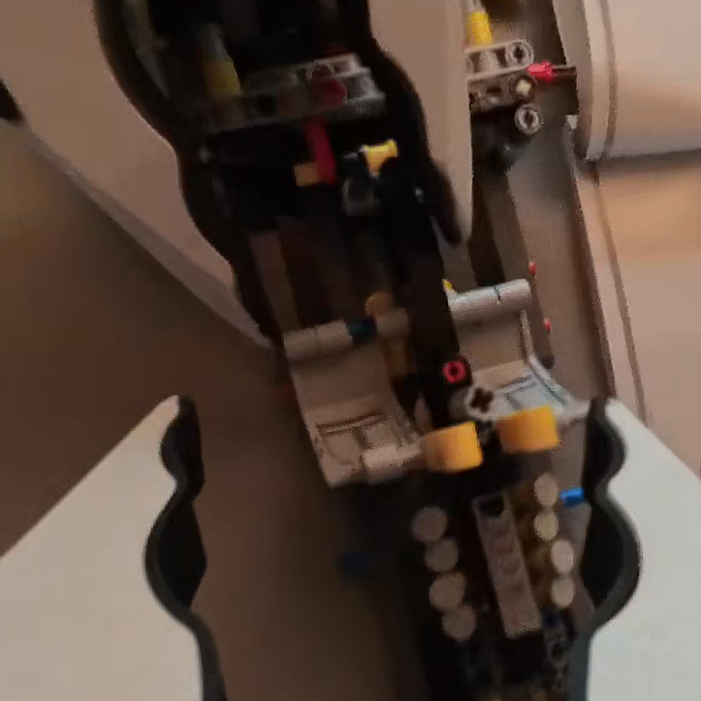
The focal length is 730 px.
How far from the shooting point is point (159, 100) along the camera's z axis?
0.159 metres

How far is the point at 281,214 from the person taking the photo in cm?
19.5

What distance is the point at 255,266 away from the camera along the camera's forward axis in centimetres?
19.6

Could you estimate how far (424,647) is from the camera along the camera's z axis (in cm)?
17.1

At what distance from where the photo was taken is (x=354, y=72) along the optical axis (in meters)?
0.190

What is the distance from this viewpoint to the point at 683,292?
21.2cm

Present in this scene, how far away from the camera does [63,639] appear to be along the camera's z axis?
0.259ft

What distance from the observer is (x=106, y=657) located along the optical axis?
7.6 centimetres
